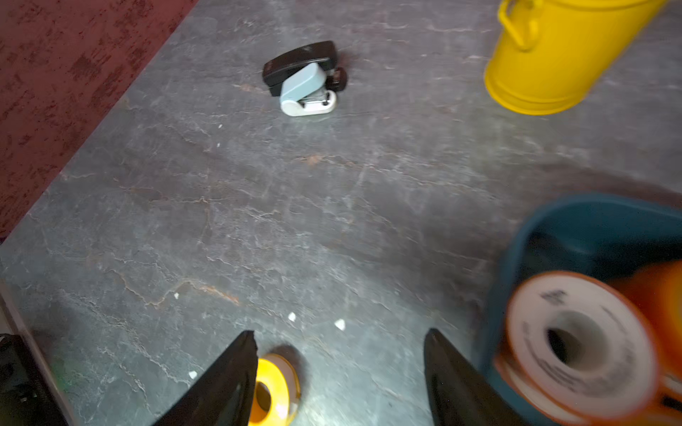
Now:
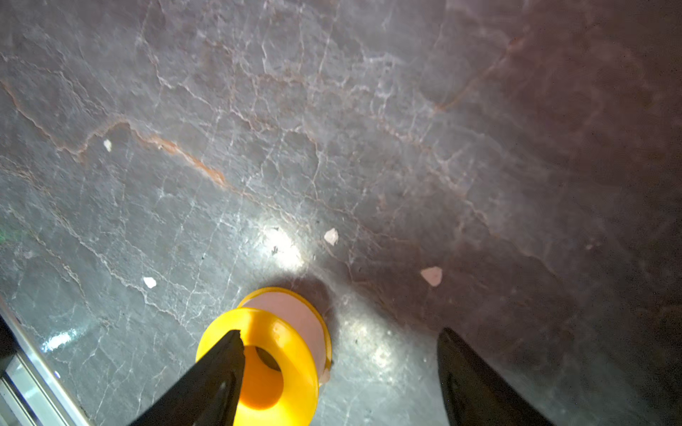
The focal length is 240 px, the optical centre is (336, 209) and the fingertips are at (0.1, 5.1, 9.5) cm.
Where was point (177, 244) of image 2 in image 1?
[211, 344]
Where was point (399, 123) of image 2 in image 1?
[314, 257]
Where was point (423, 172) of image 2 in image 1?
[327, 275]
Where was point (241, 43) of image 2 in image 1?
[246, 236]
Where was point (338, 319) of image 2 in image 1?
[300, 364]
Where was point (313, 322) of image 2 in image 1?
[287, 368]
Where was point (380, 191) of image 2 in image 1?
[311, 288]
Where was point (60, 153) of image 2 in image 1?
[147, 306]
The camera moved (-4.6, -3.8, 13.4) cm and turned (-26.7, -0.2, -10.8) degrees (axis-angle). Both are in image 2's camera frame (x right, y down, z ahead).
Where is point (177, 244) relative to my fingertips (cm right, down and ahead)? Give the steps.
Same point in image 1: (211, 344)
Lens distortion: small, but non-square pixels can throw off triangulation
Depth by eye ~ 13.6 cm
Right of the camera = (x - centre x) * depth / focal length = (177 - 336) * 13.6 / 240 = -9.0 cm
Down from the camera = (y - centre y) * depth / focal length = (244 - 209) * 13.6 / 240 = 2.0 cm
From the fingertips = (right, down, depth) - fingertips = (-9.0, 2.0, 13.6) - (0.1, 5.1, 9.5) = (-9.1, -3.1, 4.1) cm
Is that point where the fingertips would close? no
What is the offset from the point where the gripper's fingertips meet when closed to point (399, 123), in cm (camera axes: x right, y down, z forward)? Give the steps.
Same point in image 1: (314, 257)
Lens distortion: small
Without the rotation = (314, 257) rotated by (26.7, 0.2, 10.8) degrees = (316, 139)
Disparity in x = 316 - 399 = -83 px
Pixels from centre = 316 - 336 = -20 px
Depth = (focal length * move right - pixels from centre * move ahead) / disparity = (240 * (-4.6) - (-20) * 13.4) / (-83) = (-1104 - (-268)) / (-83) = -836 / (-83) = 10.1 cm
Right of the camera ~ 2.6 cm
Down from the camera ~ -3.3 cm
From the fingertips = (right, down, depth) - fingertips = (2.6, -3.3, 10.1) - (0.1, 5.1, 9.5) = (2.5, -8.4, 0.6) cm
Is that point where the fingertips would close? no
